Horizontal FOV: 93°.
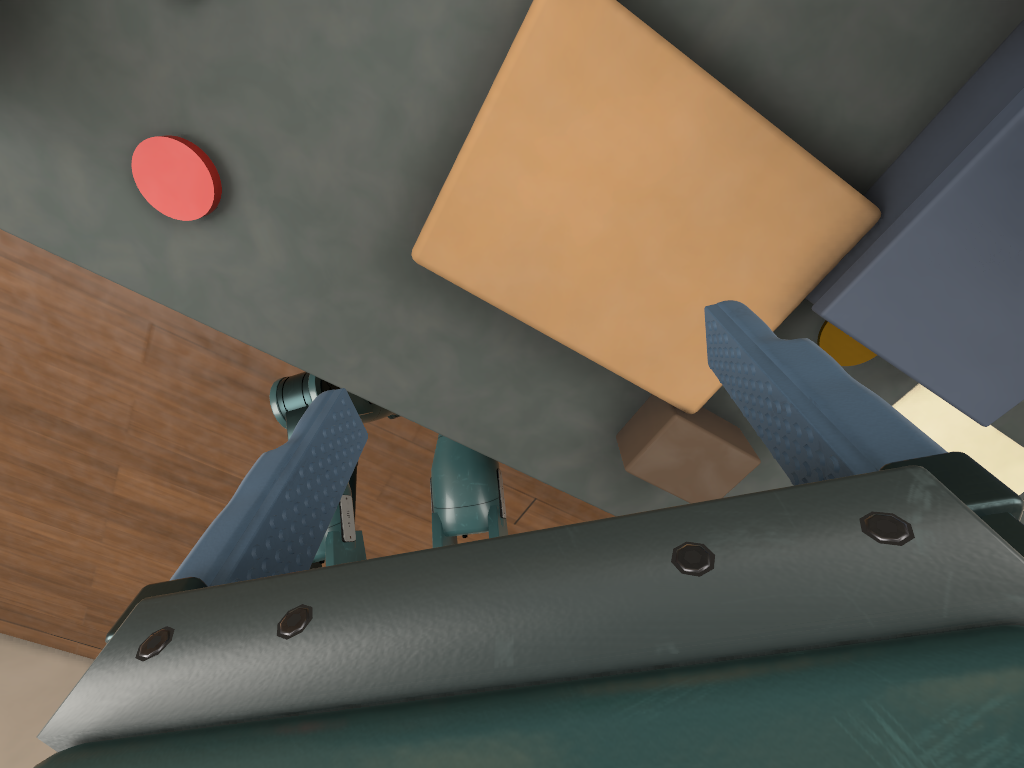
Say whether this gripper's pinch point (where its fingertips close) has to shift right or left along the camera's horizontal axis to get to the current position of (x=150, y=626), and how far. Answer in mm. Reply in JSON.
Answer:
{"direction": "left", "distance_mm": 54}

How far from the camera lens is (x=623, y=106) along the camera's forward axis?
33.5 cm

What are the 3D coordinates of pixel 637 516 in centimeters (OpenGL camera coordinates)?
(1.6, -1.7, -6.4)

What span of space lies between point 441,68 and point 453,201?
0.10 metres

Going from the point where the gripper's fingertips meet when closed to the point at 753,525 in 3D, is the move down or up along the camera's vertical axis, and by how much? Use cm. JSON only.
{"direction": "down", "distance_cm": 1.9}

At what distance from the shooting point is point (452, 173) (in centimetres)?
36.1

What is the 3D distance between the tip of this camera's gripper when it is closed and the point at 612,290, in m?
0.27

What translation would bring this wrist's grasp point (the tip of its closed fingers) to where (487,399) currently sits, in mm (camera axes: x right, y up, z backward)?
(-29, -19, -364)

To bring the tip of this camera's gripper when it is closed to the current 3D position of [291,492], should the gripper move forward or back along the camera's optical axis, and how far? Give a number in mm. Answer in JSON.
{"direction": "back", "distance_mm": 36}

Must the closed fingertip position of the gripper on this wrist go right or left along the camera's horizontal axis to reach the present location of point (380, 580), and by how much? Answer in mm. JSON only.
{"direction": "left", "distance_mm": 21}

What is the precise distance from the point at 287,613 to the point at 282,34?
43.3 centimetres

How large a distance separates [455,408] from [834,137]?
409 mm

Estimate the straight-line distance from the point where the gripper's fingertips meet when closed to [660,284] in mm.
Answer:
284

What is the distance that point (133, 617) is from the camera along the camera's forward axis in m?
0.07

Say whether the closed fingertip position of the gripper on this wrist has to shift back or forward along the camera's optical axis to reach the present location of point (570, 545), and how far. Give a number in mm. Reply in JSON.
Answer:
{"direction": "back", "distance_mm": 90}

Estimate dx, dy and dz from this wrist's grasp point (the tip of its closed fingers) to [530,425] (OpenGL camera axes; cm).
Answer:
(1.7, -4.8, -38.0)

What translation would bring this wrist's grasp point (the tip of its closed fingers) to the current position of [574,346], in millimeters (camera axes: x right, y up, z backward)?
(51, 30, -276)

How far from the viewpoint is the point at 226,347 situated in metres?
1.33

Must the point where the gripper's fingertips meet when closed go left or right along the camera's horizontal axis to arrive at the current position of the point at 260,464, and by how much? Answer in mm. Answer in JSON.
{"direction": "left", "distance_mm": 68}

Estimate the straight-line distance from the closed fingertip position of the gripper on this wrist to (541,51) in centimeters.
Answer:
27.3
